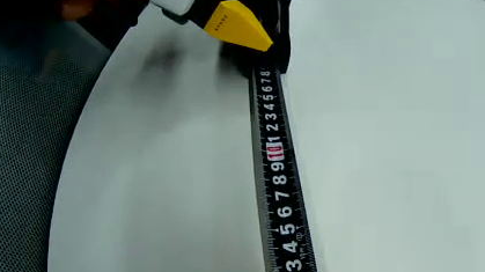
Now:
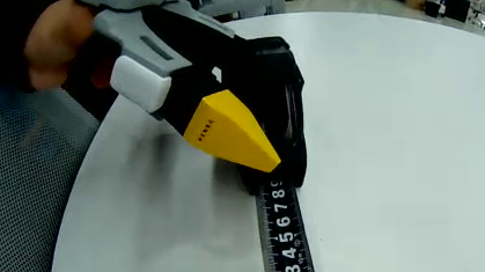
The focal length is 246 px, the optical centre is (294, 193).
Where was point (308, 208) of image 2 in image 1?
[290, 91]
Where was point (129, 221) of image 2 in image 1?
[143, 113]
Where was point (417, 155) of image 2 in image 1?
[384, 65]
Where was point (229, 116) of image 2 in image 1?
[238, 12]
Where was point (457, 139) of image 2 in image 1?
[424, 60]
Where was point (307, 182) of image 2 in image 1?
[293, 74]
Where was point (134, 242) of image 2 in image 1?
[147, 126]
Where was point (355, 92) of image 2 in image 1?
[336, 21]
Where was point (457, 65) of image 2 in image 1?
[438, 12]
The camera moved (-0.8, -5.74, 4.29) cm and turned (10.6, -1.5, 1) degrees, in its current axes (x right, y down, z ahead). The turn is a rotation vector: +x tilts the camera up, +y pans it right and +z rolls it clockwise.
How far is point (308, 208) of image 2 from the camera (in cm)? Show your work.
Match in image 1: (290, 91)
Lens distortion: too large to triangulate
Depth by eye ≈ 15.9 cm
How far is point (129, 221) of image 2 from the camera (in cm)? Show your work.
Match in image 1: (143, 113)
Lens distortion: too large to triangulate
Depth by eye ≈ 15.7 cm
